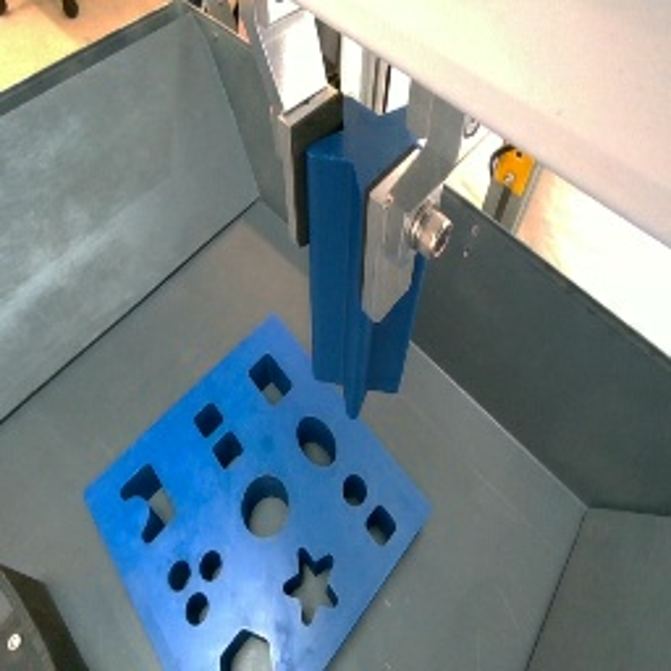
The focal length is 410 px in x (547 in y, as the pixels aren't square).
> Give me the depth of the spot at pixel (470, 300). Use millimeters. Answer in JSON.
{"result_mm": 425}
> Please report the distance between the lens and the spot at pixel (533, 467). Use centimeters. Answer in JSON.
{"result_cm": 44.4}
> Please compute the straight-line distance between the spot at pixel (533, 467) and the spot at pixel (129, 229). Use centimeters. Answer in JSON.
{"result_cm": 52.1}
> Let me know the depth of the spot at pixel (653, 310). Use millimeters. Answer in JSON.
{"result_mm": 528}
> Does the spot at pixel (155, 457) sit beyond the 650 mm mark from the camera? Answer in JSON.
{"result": false}
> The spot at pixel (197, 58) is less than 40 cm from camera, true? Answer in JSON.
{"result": false}
